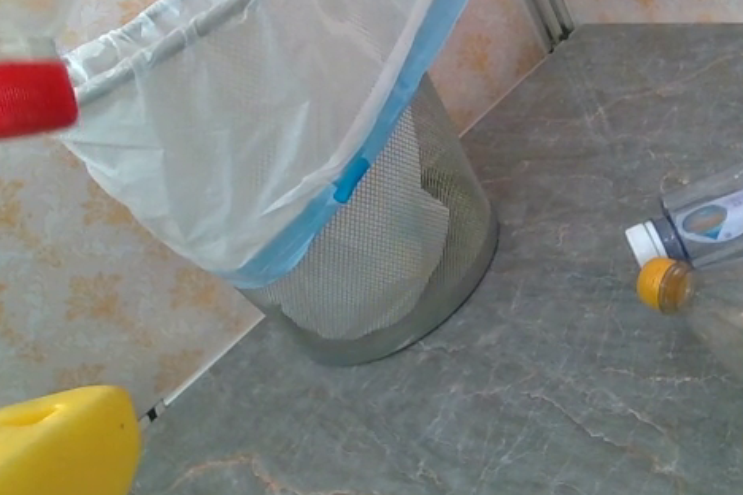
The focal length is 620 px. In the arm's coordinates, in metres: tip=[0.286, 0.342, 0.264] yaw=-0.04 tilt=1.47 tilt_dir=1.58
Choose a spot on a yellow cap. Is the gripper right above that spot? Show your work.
Yellow cap: pixel (662, 284)
Spot straight below the gripper: below the image
Offset right in the image ≈ 0.039 m
Offset up in the image ≈ 0.205 m
Image right, in the arm's axes = (cos(yaw), sin(yaw)) = (cos(-0.04), sin(-0.04)) = (0.999, -0.040)
Image up, in the arm's axes = (-sin(yaw), cos(yaw)) = (0.040, 0.999)
Move = offset right * image right + offset up * image up = 0.039 * (0.999, -0.040) + 0.205 * (0.040, 0.999) = (0.047, 0.203) m
New position = tip + move = (0.286, 0.342) + (0.047, 0.203) = (0.333, 0.545) m
Distance to move = sqrt(0.047^2 + 0.203^2) = 0.208 m
Lined up (within 0.02 m)? 0.208 >= 0.02, so no
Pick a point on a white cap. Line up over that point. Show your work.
White cap: pixel (645, 243)
Spot straight below the gripper: below the image
Offset right in the image ≈ 0.039 m
Offset up in the image ≈ 0.248 m
Image right, in the arm's axes = (cos(yaw), sin(yaw)) = (cos(-0.04), sin(-0.04)) = (0.999, -0.040)
Image up, in the arm's axes = (-sin(yaw), cos(yaw)) = (0.040, 0.999)
Move = offset right * image right + offset up * image up = 0.039 * (0.999, -0.040) + 0.248 * (0.040, 0.999) = (0.049, 0.246) m
New position = tip + move = (0.286, 0.342) + (0.049, 0.246) = (0.335, 0.588) m
Distance to move = sqrt(0.049^2 + 0.246^2) = 0.251 m
Lined up before moving (within 0.02 m)? 0.251 >= 0.02, so no
